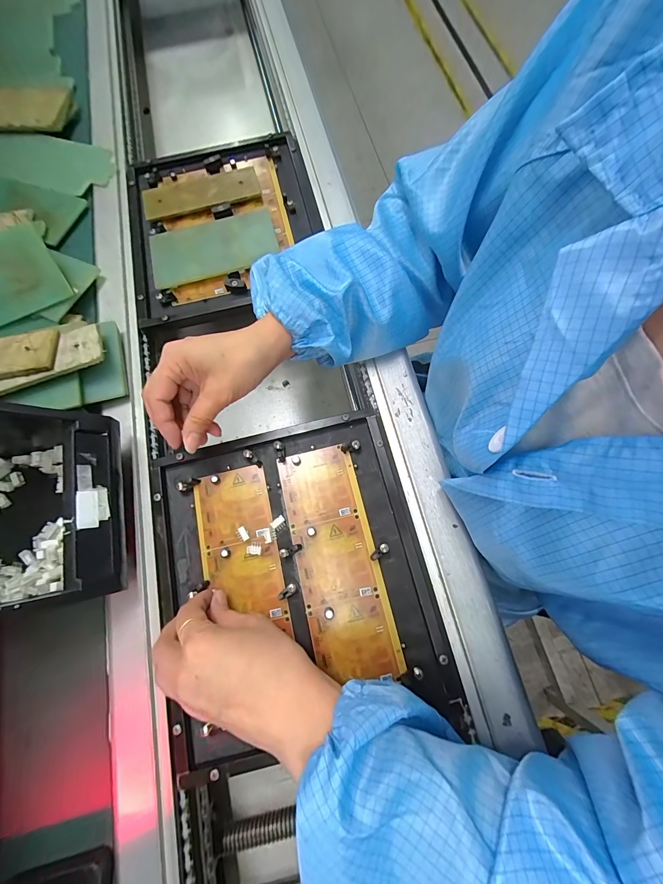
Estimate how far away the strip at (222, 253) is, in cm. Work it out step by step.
Edges: (152, 264), (275, 233)
Real size ~ 16.0 cm
Apparent size = sqrt((275 - 152)**2 + (264 - 233)**2) = 127 px
Focal length ~ 340 px
Depth = focal length * real size / apparent size = 340 * 16.0 / 127 = 42.8 cm
